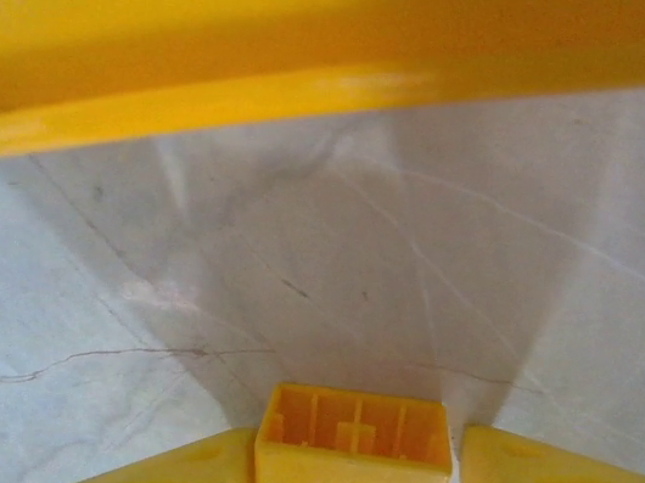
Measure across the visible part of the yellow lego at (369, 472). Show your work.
True size ≈ 3.2 cm
Edge pixels: (256, 472), (452, 472)
Size in the image = 452 - 256 = 196 px
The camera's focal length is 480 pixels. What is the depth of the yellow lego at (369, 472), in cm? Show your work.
Distance from the camera = focal length · true size / size in the image = 480 · 3.2 / 196 = 7.8 cm
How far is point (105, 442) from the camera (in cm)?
10.1
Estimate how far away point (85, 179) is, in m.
0.07
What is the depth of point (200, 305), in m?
0.08
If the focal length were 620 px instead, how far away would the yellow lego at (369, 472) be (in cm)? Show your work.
Distance from the camera = focal length · true size / size in the image = 620 · 3.2 / 196 = 10.1 cm
